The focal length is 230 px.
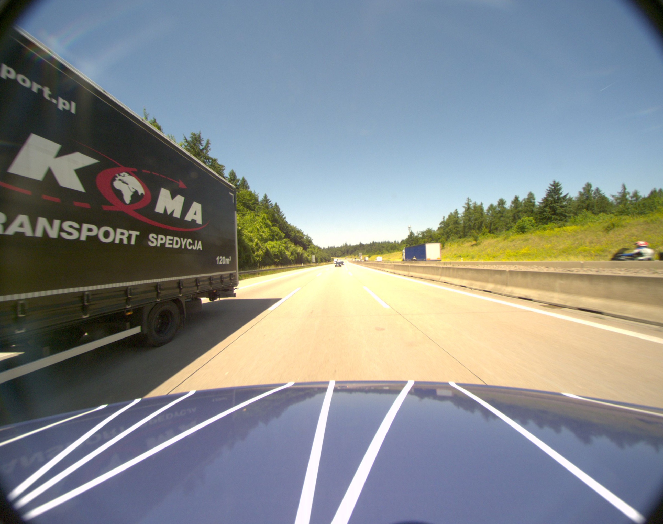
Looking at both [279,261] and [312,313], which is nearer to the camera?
[312,313]

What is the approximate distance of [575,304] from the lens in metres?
6.53

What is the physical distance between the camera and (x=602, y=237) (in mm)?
29474

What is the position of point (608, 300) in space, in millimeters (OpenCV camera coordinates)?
(6826, 882, 5773)

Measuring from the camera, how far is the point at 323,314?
7.40 m

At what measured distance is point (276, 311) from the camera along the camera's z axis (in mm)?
8005

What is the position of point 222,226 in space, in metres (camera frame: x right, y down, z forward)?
(-3.20, -1.10, 6.73)

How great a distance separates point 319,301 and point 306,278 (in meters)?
12.7

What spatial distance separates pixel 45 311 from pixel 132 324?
150 centimetres

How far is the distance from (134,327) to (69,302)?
1.39 meters

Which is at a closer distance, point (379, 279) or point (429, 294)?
point (429, 294)

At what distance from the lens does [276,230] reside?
53.6m

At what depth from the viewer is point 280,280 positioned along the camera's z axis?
21.6 m

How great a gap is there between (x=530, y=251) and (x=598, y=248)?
950 cm

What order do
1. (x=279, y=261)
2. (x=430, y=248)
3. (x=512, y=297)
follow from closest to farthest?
(x=512, y=297) < (x=430, y=248) < (x=279, y=261)

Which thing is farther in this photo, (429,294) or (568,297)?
(429,294)

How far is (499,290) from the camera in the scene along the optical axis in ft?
31.3

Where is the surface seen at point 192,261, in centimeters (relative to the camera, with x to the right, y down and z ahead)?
(-313, -8, 519)

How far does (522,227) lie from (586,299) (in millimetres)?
53000

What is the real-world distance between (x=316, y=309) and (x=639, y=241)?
3742 centimetres

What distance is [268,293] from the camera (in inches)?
498

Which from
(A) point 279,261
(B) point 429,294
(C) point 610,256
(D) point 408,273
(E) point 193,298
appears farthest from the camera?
(A) point 279,261

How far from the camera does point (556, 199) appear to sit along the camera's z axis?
75.0 meters
